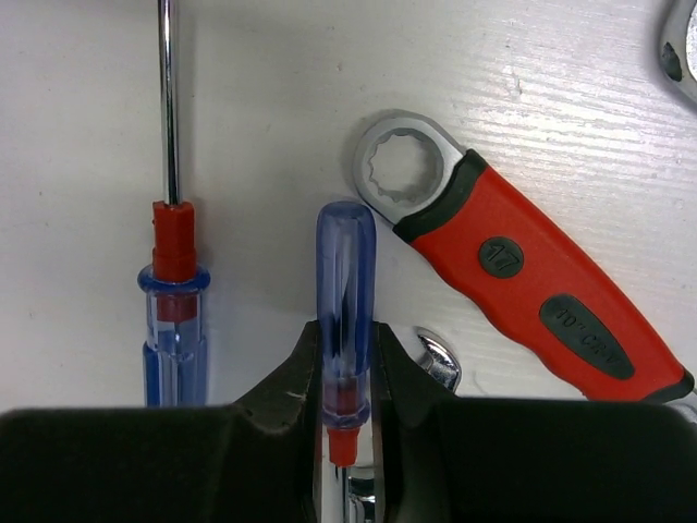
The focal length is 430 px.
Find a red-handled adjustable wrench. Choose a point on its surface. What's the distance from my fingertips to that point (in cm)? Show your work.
Where the fingertips would meet: at (348, 332), depth ≈ 14.9 cm
Red-handled adjustable wrench: at (482, 234), depth ≈ 12.7 cm
Ahead = object depth - fingertip depth = 12.7 - 14.9 = -2.2 cm
Right of the fingertips ≈ 4.0 cm
Down from the fingertips ≈ -3.2 cm
Total distance = √(ahead² + right² + down²) = √((-2.2)² + 4.0² + (-3.2)²) = 5.6 cm
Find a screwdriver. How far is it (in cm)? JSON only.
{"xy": [175, 282], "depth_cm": 14.3}
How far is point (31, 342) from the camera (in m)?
0.182
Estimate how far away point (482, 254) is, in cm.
12.9
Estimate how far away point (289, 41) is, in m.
0.127
